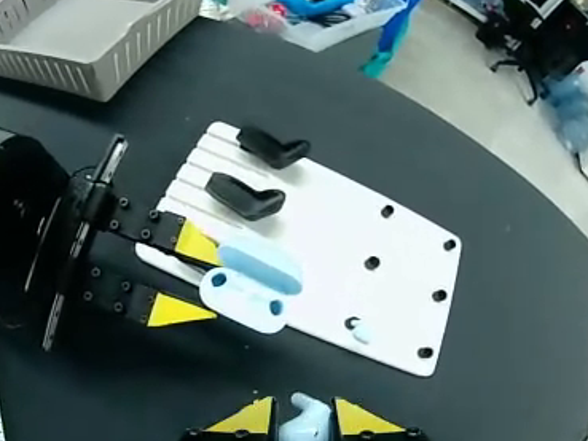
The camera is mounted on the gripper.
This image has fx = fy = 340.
distance from the surface at (x=75, y=163) to the surface at (x=550, y=78) is roughly 10.1 ft
The distance between the lens and the surface at (x=75, y=163) is 1.0 ft.
From the lens, the surface at (x=518, y=64) is about 6.8 ft away.
The real-world distance between the surface at (x=518, y=64) and the surface at (x=450, y=88) is approximately 3.5 ft.
Of the surface at (x=324, y=66) and the surface at (x=415, y=440), the one in front from the camera's view is the surface at (x=415, y=440).
The camera's distance to the surface at (x=450, y=88) comes out to 5.8 ft.
The camera depth at the surface at (x=550, y=78) is 6.5 ft.
